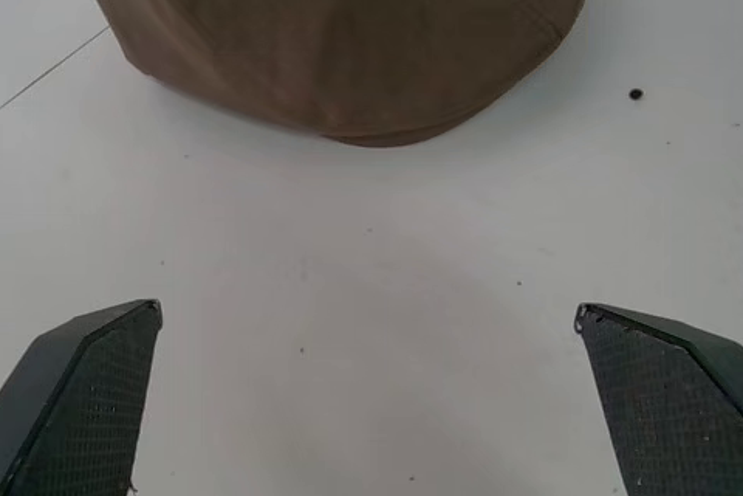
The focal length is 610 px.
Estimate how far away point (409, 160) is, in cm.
24.8
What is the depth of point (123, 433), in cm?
8.5
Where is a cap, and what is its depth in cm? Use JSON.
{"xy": [344, 11], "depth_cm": 22.4}
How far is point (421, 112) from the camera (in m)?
0.248
